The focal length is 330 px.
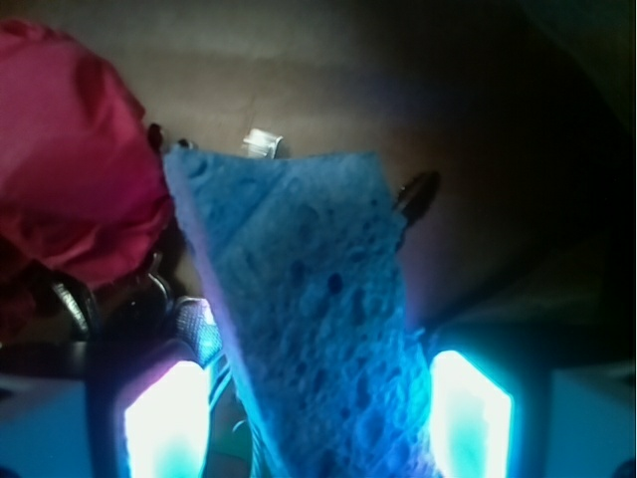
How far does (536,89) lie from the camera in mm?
80

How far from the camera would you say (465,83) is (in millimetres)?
79

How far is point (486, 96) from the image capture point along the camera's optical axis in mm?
79

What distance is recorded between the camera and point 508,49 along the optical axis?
8.0cm

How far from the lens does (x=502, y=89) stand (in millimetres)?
79

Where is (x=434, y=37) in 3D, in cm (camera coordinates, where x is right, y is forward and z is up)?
(3.3, 7.8, 5.1)

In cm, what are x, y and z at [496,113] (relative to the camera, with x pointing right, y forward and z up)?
(4.8, 7.9, 3.3)

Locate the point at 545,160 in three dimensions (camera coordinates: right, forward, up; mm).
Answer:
(62, 80, 21)

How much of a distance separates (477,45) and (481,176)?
0.034m

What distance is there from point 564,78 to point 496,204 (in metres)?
0.043

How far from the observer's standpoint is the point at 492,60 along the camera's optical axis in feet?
0.261

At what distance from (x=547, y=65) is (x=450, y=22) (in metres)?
0.030

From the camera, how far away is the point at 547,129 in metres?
0.080

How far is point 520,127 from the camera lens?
0.079m

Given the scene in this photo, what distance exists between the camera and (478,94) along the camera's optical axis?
79mm
